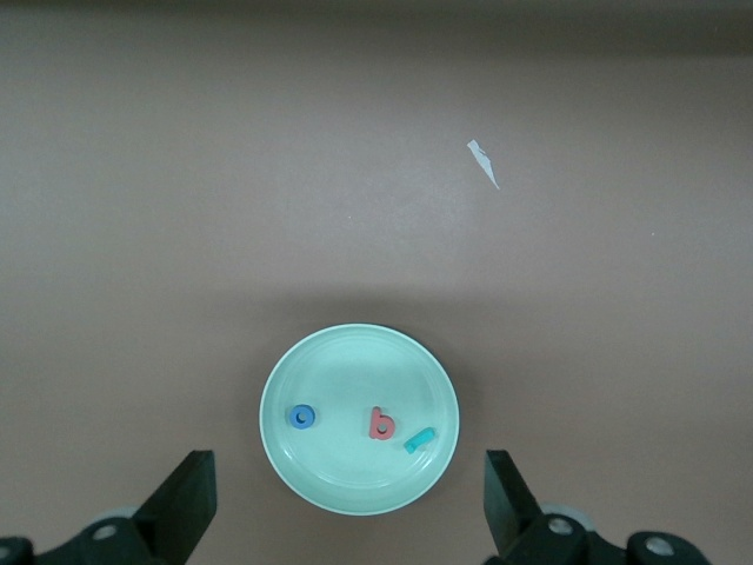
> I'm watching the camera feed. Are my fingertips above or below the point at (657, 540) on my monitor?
above
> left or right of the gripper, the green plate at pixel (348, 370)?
left
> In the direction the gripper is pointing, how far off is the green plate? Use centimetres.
30.3 cm
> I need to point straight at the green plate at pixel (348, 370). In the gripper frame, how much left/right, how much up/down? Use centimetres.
left: 2.2 cm, then down: 4.9 cm
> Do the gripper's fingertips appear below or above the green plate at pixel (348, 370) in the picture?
below
